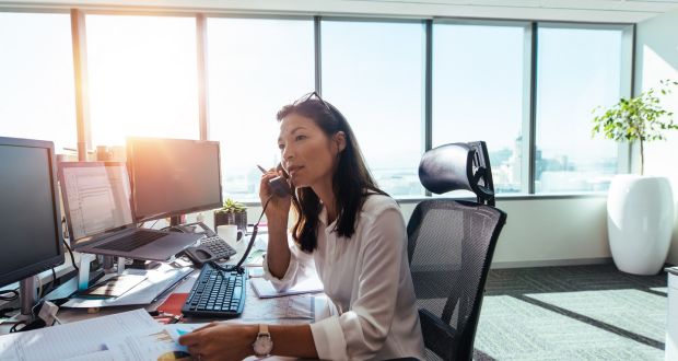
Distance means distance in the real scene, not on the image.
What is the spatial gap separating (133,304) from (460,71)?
3.51 meters

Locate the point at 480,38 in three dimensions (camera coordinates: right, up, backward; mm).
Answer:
(1377, 1377, -3764)

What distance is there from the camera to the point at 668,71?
3.47 meters

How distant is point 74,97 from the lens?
3.48 meters

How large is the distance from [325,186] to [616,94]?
4.12 metres

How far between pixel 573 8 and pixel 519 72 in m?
0.68

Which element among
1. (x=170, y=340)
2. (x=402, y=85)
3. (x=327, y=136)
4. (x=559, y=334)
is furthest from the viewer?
(x=402, y=85)

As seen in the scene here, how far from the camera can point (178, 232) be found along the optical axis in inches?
64.4

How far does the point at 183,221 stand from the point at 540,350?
6.90 feet

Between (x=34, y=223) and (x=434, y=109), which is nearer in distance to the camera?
(x=34, y=223)

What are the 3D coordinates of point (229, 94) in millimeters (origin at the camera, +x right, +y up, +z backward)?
(-1013, 791, -3568)

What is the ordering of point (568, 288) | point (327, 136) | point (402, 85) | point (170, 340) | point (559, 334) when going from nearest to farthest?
point (170, 340) → point (327, 136) → point (559, 334) → point (568, 288) → point (402, 85)

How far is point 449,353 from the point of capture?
38.0 inches

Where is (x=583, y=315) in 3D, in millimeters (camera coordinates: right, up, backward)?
(1626, -899, -2576)

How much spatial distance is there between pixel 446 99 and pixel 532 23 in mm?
1090

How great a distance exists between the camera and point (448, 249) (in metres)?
1.07

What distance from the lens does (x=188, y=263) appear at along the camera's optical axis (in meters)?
1.52

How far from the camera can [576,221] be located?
3752mm

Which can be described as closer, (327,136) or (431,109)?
(327,136)

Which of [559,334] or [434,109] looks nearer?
[559,334]

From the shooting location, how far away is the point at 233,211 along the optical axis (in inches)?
86.4

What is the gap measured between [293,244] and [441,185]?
0.51 m

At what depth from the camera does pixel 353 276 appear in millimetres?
1004
